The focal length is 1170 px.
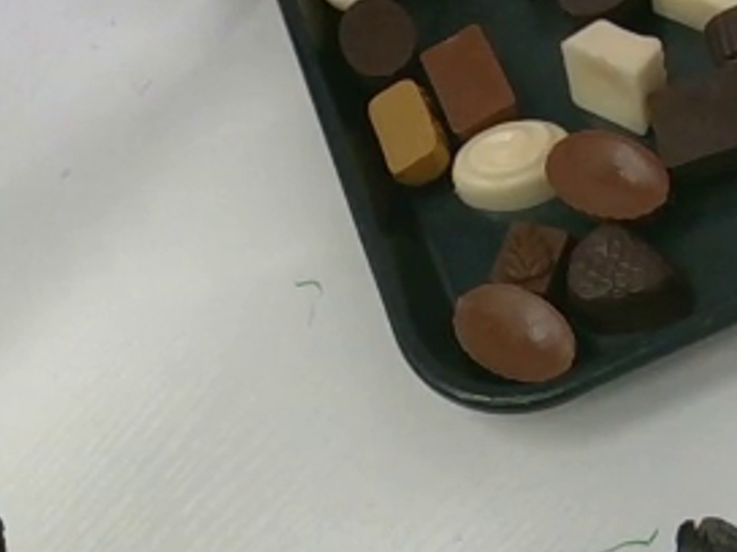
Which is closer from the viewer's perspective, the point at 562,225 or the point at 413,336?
the point at 413,336

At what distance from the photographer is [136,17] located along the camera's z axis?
1.557 ft

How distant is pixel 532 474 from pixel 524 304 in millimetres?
47

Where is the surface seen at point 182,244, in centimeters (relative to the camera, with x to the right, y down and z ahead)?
(-6.5, -1.0, 41.0)

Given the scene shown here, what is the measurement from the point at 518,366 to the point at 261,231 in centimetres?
11.7

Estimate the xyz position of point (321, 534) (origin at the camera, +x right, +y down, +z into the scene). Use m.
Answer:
(-0.014, 0.076, 0.336)

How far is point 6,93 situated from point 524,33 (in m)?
0.219

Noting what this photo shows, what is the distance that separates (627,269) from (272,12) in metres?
0.190

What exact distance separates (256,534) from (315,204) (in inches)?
4.49

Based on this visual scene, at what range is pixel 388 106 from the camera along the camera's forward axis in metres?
0.378

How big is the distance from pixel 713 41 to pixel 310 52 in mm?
128

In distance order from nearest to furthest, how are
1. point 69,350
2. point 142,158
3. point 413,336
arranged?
point 413,336 → point 69,350 → point 142,158

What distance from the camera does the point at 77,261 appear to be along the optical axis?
16.76 inches

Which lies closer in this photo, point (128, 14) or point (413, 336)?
point (413, 336)

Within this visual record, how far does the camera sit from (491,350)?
1.061 feet

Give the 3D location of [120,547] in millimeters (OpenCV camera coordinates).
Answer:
(-78, 86, 361)

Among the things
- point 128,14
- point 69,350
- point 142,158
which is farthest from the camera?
point 128,14

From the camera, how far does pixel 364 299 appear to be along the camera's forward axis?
36.9 cm

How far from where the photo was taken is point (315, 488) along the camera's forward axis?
0.344 m

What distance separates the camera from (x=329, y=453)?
348mm

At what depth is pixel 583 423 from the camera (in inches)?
12.64

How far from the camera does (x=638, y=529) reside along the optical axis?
30.2cm
